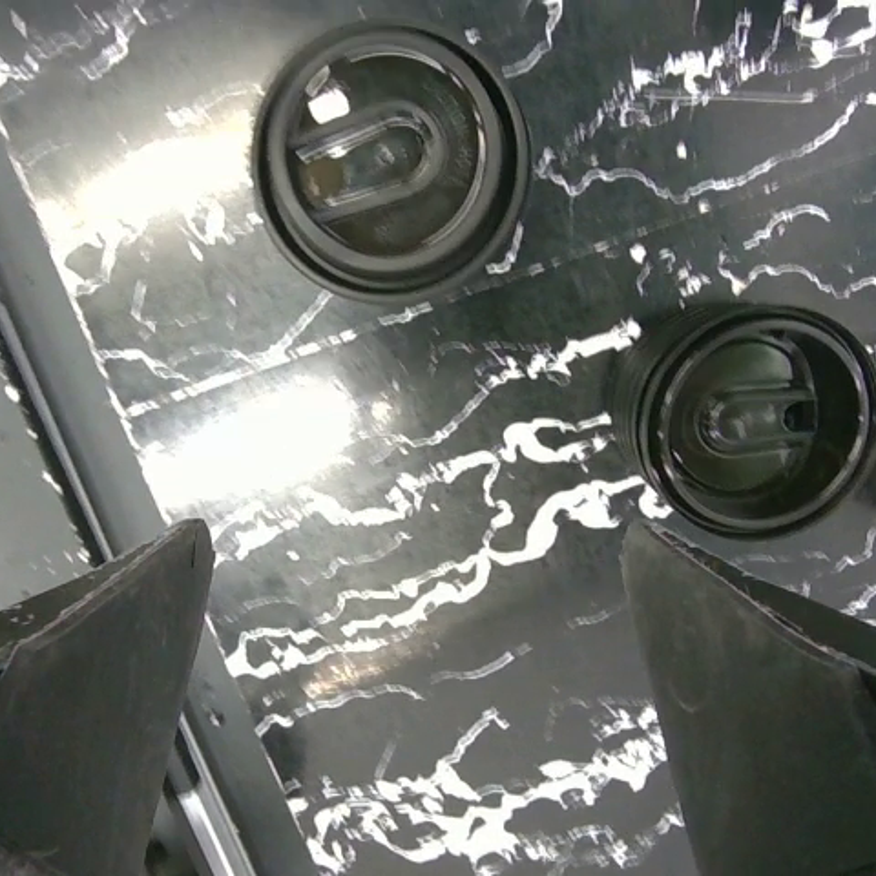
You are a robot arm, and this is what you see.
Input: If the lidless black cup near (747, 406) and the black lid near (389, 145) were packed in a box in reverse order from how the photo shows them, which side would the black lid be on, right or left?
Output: right
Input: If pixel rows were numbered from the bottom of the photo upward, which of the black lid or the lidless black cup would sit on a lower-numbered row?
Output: the lidless black cup
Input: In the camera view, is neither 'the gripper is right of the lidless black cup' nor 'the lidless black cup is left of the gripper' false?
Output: no
